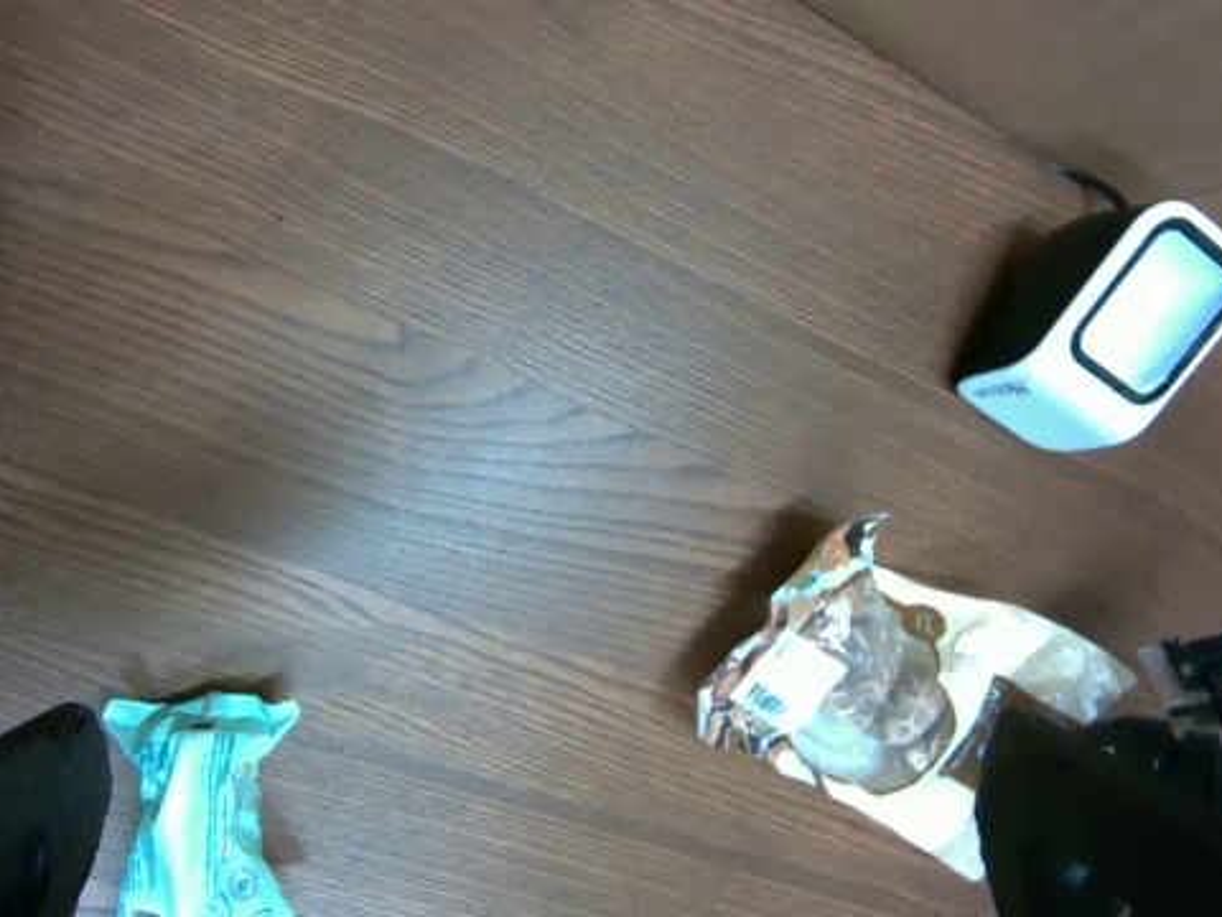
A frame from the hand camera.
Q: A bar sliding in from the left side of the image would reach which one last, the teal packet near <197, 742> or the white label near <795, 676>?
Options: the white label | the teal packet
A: the white label
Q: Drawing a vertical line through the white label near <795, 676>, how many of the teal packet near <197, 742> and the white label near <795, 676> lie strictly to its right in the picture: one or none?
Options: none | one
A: none
